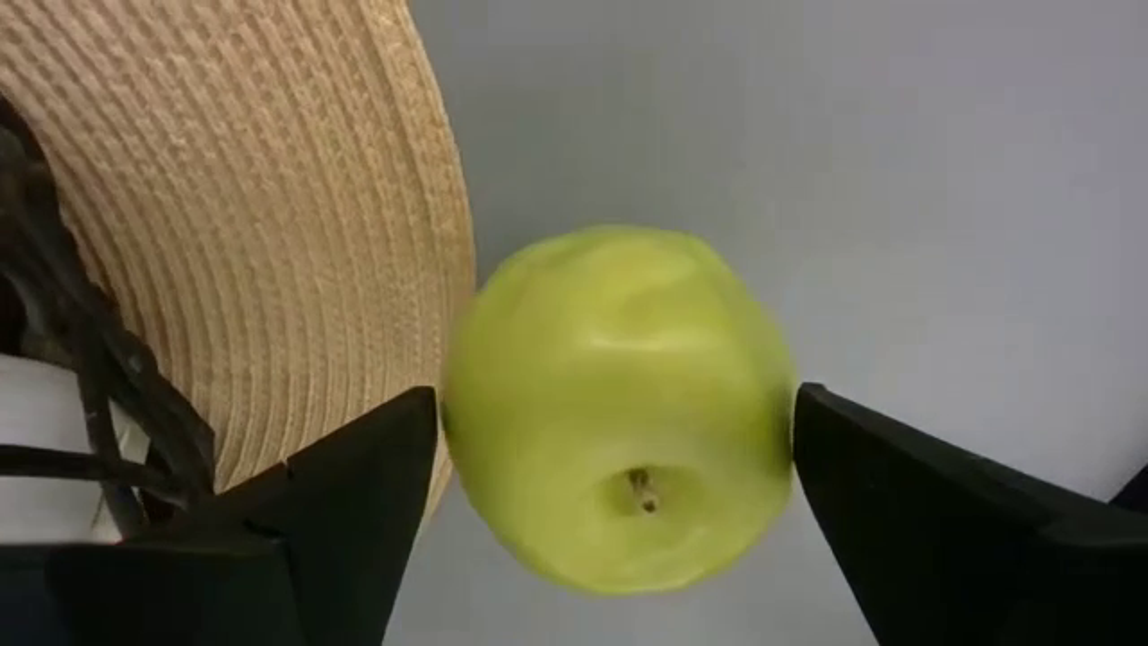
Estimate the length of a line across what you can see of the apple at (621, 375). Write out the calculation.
True size ≈ 6.9 cm
Edges: (608, 595), (630, 227)
Size in the image = √((630 - 608)² + (595 - 227)²) = 369 px
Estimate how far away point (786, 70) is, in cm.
12.5
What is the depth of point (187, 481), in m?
0.154
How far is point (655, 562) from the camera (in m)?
0.108
